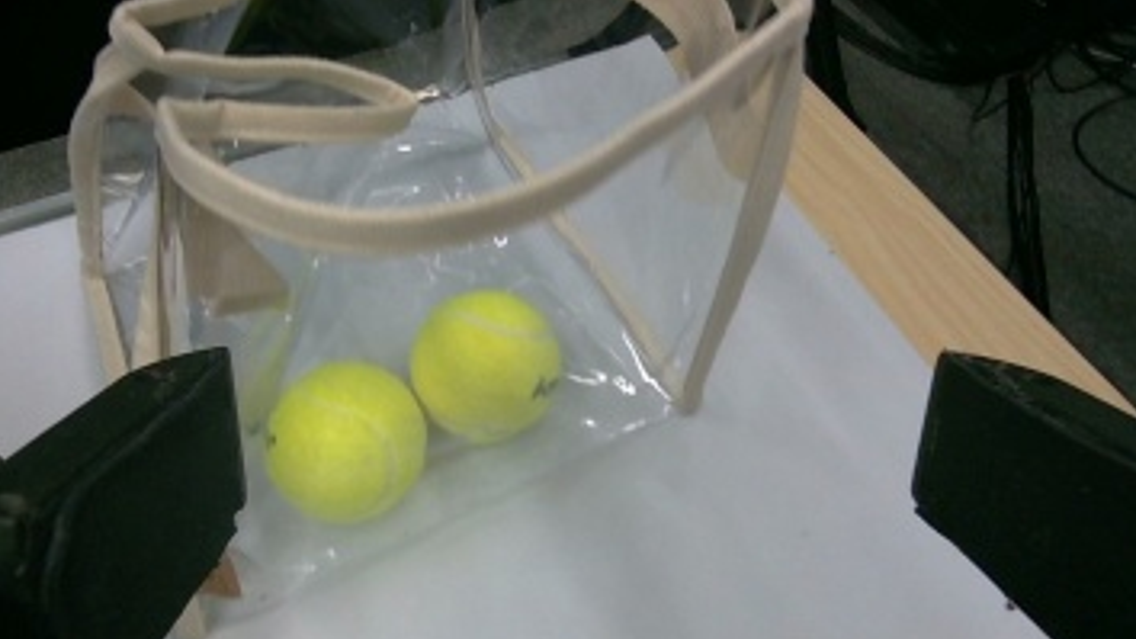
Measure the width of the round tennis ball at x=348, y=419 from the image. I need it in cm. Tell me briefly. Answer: Roughly 6.1 cm.
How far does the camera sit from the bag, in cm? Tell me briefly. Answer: The bag sits about 42.5 cm away.
